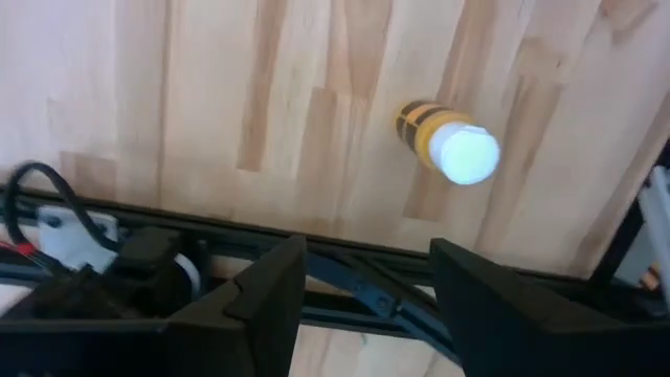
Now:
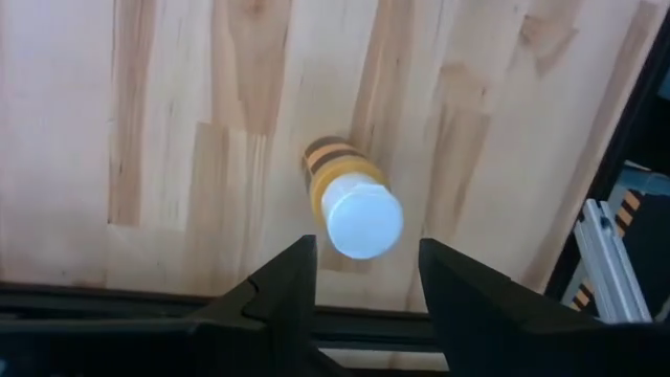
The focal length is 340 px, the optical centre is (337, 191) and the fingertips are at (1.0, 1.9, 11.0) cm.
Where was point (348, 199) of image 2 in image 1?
[458, 136]
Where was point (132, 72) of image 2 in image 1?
[267, 46]
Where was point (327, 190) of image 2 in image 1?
[435, 133]
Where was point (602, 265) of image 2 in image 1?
[666, 227]
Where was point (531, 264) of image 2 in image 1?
[593, 225]
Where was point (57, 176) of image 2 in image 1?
[203, 128]
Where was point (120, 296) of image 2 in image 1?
[244, 228]
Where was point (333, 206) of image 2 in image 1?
[444, 143]
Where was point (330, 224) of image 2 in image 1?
[442, 155]
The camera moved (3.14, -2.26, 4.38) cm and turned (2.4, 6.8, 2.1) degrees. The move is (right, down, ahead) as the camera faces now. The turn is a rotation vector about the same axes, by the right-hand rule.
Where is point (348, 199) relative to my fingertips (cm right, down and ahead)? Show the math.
In image 1: (458, 136)
Lens distortion: small
Without the rotation = (458, 136) rotated by (-2.4, -6.8, -2.1) degrees = (412, 149)
Shift in x = 412 − 348 = 64 px
Pixels from centre = 412 − 337 = 75 px
Depth = (focal length × move right − pixels from centre × move ahead) ÷ shift = (340 × 3.14 − 75 × 4.38) ÷ 64 = (1067.6 − 328.5) ÷ 64 = 739.1 ÷ 64 = 11.5 cm
Right of the camera = (x − centre x) × depth ÷ focal length = (348 − 337) × 11.5 ÷ 340 = 0.4 cm
Down from the camera = (y − centre y) × depth ÷ focal length = (199 − 191) × 11.5 ÷ 340 = 0.3 cm
From the fingertips = (right, down, depth) − fingertips = (0.4, 0.3, 11.5) − (1.0, 1.9, 11.0) = (-0.6, -1.6, 0.5) cm
Is that point where the fingertips would close? maybe
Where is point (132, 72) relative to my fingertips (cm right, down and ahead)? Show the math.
In image 1: (267, 46)
Lens distortion: small
Without the rotation = (267, 46) rotated by (-2.4, -6.8, -2.1) degrees = (220, 62)
Shift in x = 220 − 132 = 88 px
Pixels from centre = 220 − 337 = -117 px
Depth = (focal length × move right − pixels from centre × move ahead) ÷ shift = (340 × 3.14 − (-117) × 4.38) ÷ 88 = (1067.6 − (-512.46)) ÷ 88 = 1580.06 ÷ 88 = 18.0 cm
Right of the camera ≈ -11.0 cm
Down from the camera ≈ -6.4 cm
From the fingertips = (right, down, depth) − fingertips = (-11.0, -6.4, 18.0) − (1.0, 1.9, 11.0) = (-12.0, -8.3, 7.0) cm
Is that point where the fingertips would close? no
